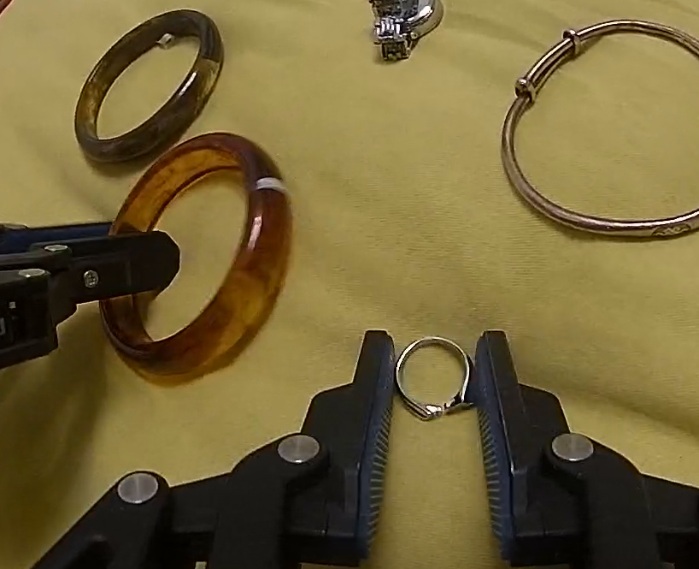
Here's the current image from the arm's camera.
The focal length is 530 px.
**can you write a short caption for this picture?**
robot grippers among jewellery

**Which object lies further away from the lens, pixel [398, 107] or pixel [2, 205]? Reply in plain English.**
Probably pixel [2, 205].

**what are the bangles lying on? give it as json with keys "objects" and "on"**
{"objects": "bangles", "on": "yellow cloth"}

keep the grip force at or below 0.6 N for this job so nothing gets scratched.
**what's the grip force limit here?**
0.6 N

**Looking at this photo, would you say pixel [451, 134] is nearer to the camera than pixel [594, 281]?**
nope

**Say the depth of pixel [344, 99]. Use inches. Reply in plain English.**
Roughly 5.9 inches from the viewpoint.

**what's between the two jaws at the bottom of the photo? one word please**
ring

**Is pixel [470, 110] nearer the camera than the yellow bedspread @ [678, 358], or is it the reverse? Reply in plain English.**
The closer one is the yellow bedspread @ [678, 358].

